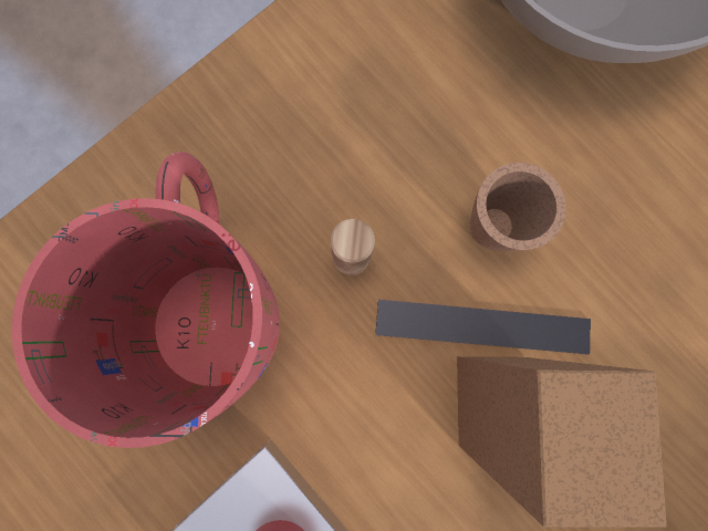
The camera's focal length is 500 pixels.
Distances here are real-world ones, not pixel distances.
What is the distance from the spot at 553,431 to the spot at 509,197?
roughly 6.3 inches
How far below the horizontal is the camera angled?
roughly 82 deg
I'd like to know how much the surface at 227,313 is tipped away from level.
roughly 0 deg
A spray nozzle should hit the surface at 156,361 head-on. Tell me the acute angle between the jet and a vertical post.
roughly 82 deg
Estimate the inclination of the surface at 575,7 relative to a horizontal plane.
roughly 0 deg
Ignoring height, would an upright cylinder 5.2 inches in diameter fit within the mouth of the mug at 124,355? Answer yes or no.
no
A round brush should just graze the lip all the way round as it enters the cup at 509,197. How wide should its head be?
roughly 1.5 inches
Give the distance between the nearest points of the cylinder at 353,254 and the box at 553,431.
roughly 3.0 inches
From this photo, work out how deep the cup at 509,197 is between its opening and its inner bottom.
roughly 1.9 inches
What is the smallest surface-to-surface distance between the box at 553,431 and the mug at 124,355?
roughly 4.0 inches
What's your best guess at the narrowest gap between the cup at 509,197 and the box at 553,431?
roughly 2.2 inches
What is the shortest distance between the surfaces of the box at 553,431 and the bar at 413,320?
roughly 0.2 inches
